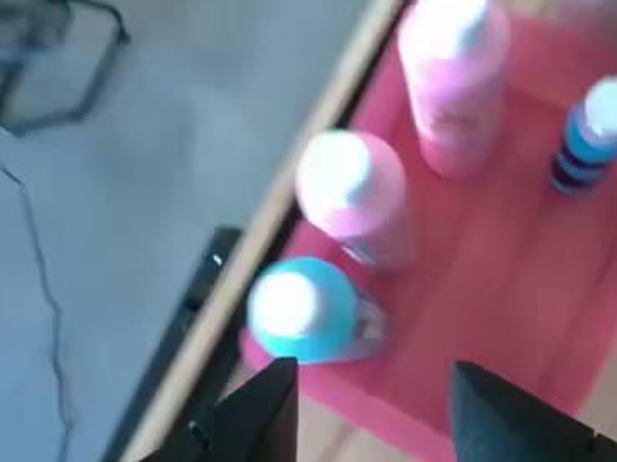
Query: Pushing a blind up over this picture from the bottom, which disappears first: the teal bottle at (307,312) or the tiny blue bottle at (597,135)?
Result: the teal bottle
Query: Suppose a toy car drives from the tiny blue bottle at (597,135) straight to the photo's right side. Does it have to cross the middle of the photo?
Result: no
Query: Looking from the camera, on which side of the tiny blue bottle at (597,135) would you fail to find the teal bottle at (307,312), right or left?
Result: right
